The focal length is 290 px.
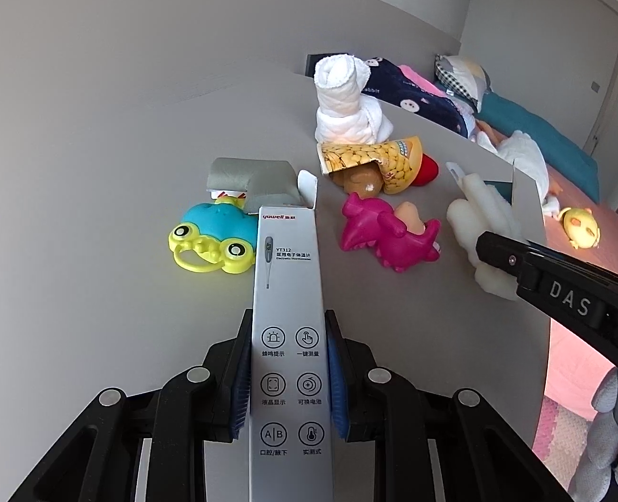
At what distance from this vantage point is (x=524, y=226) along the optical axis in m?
0.260

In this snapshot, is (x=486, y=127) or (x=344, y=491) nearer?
(x=344, y=491)

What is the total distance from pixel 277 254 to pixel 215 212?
58mm

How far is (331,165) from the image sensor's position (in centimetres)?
18.8

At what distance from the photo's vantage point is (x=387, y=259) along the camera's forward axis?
18.1 centimetres

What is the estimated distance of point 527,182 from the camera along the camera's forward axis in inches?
13.65

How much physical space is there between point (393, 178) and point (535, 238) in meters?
0.194

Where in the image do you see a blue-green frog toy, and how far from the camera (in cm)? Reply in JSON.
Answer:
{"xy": [214, 237], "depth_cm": 14.9}

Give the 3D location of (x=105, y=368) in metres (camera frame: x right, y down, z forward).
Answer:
(-0.102, 0.059, 0.113)

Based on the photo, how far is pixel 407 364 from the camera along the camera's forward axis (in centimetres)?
14.5

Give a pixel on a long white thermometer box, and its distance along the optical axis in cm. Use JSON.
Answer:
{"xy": [290, 332], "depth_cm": 9.8}

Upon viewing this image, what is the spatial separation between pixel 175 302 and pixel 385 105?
0.437 m

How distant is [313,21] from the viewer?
1.499 ft

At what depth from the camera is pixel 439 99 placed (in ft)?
1.885

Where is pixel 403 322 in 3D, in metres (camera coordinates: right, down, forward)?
(0.056, 0.041, 0.163)

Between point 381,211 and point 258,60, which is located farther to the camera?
point 258,60

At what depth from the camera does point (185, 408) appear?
61mm

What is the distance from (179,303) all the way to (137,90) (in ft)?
0.984
